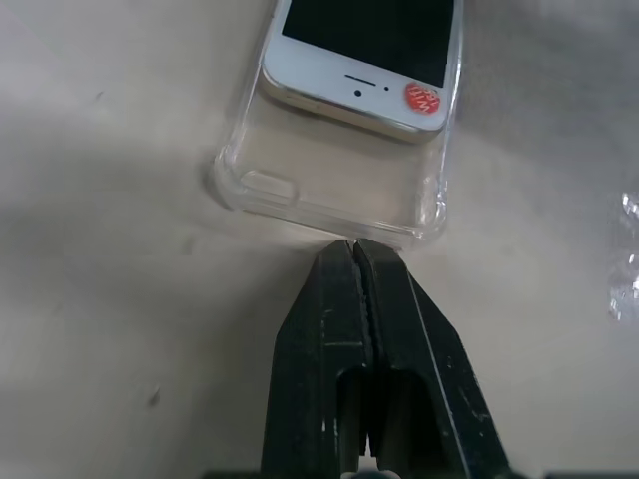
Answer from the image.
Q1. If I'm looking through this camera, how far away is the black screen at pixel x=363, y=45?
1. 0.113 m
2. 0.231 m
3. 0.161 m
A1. 1

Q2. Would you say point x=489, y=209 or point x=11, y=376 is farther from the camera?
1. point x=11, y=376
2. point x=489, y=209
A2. 2

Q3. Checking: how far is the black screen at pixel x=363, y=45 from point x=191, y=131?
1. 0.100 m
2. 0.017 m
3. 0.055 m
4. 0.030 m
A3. 3

